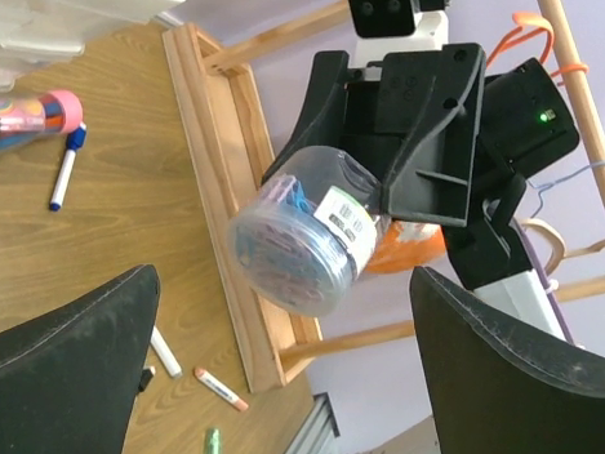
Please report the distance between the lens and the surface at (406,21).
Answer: ~31.1 cm
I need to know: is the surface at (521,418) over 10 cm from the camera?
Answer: no
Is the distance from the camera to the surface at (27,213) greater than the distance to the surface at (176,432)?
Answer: no
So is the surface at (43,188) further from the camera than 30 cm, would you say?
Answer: yes
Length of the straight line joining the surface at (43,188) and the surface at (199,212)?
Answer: ~29.0 cm
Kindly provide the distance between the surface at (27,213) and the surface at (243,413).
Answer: ~41.3 cm
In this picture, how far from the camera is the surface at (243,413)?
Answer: ~71.3 cm
